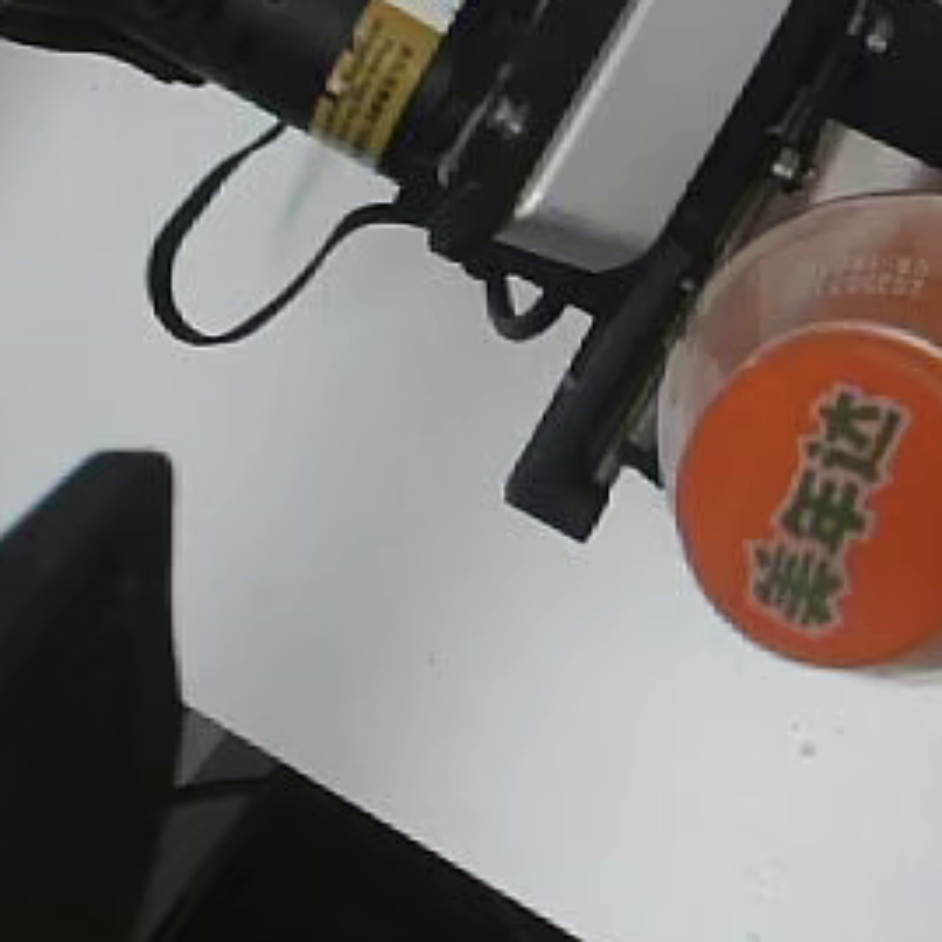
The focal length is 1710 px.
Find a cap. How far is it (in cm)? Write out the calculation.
Location: (838, 530)
Edge pixels: (830, 663), (838, 327)
Size in pixels = √((838 − 830)² + (663 − 327)²) = 336 px
Real size ≈ 2.9 cm
Depth = focal length × real size ÷ size in pixels = 1710 × 2.9 ÷ 336 = 14.8 cm
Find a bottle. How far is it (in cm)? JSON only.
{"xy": [845, 376], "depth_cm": 15.0}
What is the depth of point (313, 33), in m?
0.315
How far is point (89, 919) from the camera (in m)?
0.102
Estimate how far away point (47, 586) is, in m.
0.096
